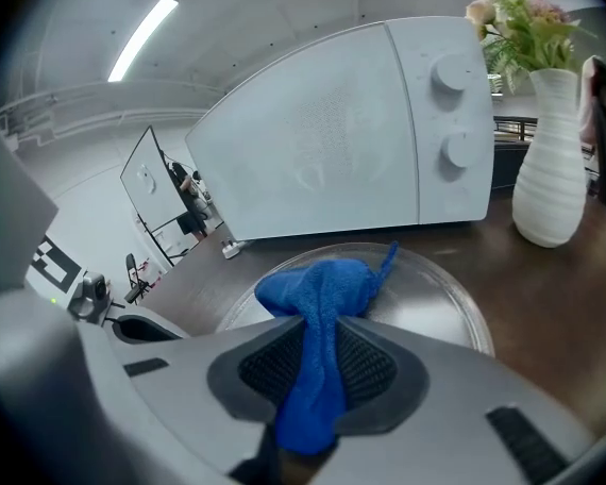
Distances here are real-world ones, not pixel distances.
1. Q: distance between the spot at pixel (425, 305) and the spot at pixel (298, 144)?
approx. 22 cm
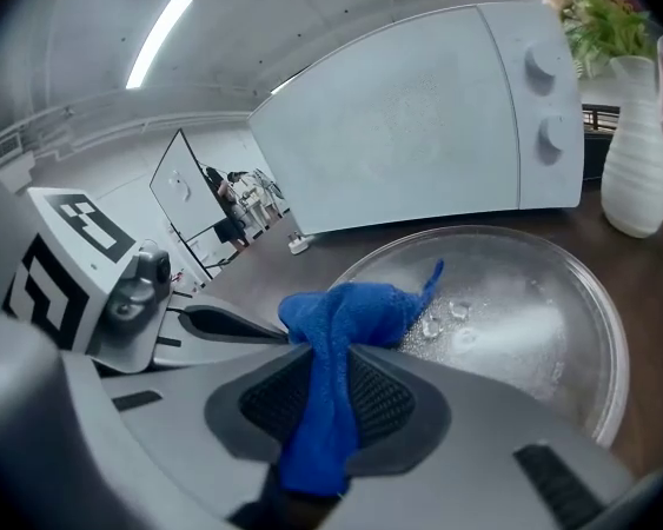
2. Q: distance between the spot at pixel (285, 146) and the spot at pixel (336, 251)?
approx. 19 cm
